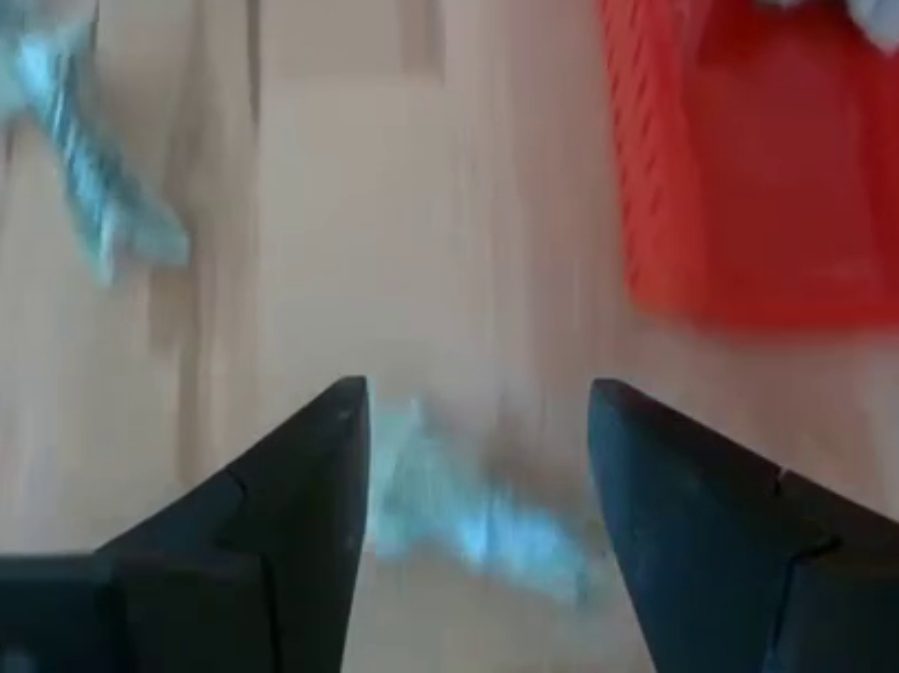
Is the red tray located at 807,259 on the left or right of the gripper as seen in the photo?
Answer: right
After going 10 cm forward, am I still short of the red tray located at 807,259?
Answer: no
